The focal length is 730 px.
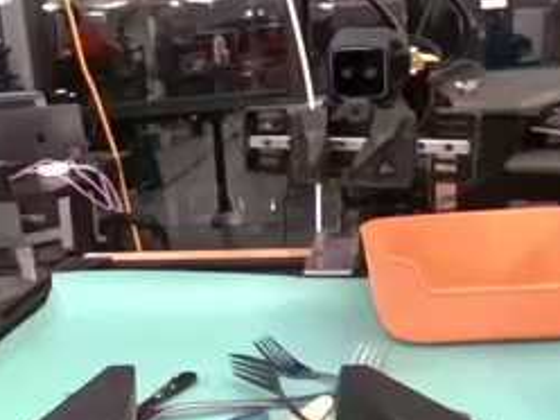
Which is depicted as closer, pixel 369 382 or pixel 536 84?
pixel 369 382

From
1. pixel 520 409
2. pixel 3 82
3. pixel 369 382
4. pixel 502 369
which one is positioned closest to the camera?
pixel 369 382

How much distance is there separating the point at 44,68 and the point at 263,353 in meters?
3.167

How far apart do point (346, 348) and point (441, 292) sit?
0.288 ft

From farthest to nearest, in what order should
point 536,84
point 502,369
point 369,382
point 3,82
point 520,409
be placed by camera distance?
1. point 3,82
2. point 536,84
3. point 502,369
4. point 520,409
5. point 369,382

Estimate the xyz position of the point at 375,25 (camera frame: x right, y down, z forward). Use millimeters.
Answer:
(74, -148, 623)

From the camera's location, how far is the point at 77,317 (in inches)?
27.96

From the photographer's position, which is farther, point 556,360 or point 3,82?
point 3,82

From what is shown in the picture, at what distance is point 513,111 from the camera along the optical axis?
1.102 m

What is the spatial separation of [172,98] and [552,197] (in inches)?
108.61

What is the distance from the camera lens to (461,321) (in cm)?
61.1

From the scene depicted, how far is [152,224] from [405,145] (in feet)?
9.813

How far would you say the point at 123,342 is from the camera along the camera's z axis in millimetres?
646

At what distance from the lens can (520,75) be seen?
1.391 metres

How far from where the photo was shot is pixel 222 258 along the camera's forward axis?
85.4cm

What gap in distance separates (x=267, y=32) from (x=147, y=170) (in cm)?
88.1

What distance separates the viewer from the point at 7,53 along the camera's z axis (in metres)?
3.472

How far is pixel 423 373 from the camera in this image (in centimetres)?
56.8

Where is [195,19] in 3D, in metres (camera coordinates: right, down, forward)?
(-0.423, -0.919, 3.592)

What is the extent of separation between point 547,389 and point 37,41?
3.310 meters

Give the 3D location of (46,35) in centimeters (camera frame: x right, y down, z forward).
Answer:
(-112.8, -84.3, 345.3)

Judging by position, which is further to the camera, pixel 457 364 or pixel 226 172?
pixel 226 172

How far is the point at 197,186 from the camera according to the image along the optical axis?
367.7 cm
